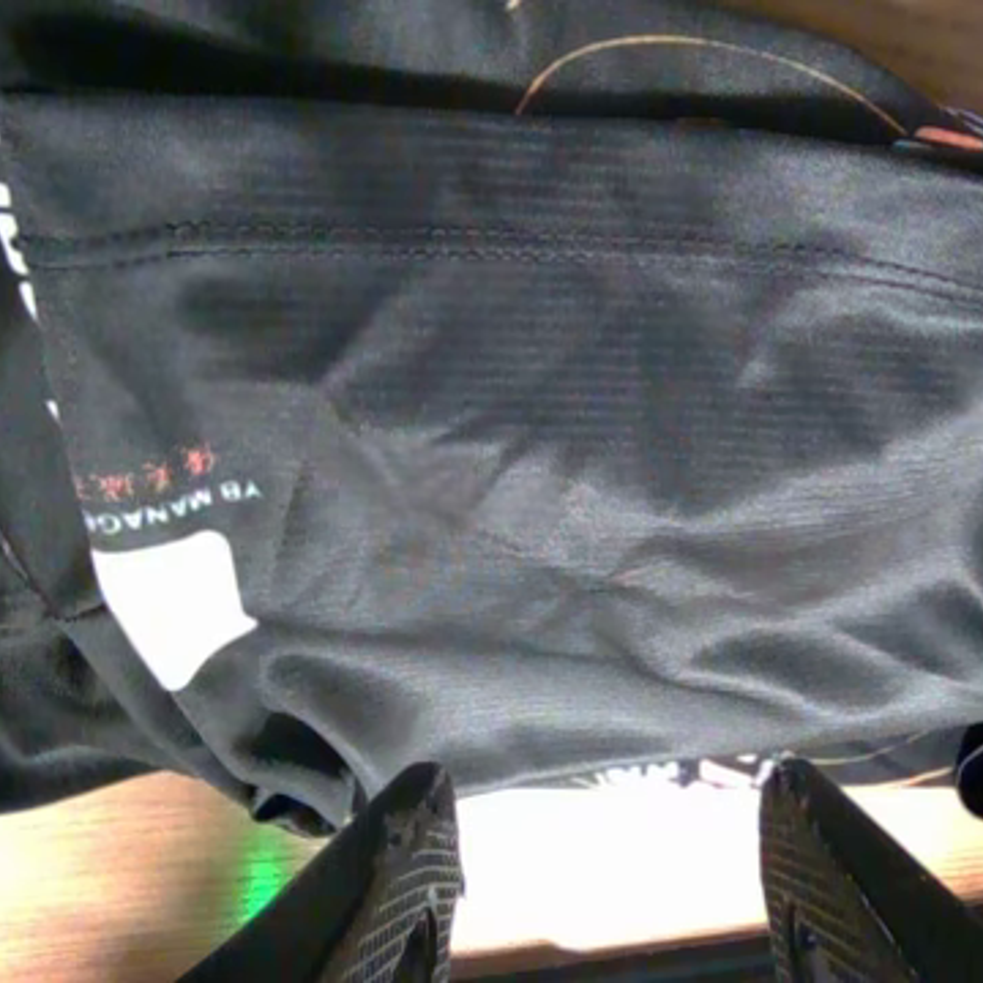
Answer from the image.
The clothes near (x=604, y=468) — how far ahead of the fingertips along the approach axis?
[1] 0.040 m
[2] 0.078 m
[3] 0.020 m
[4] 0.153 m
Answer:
[2] 0.078 m
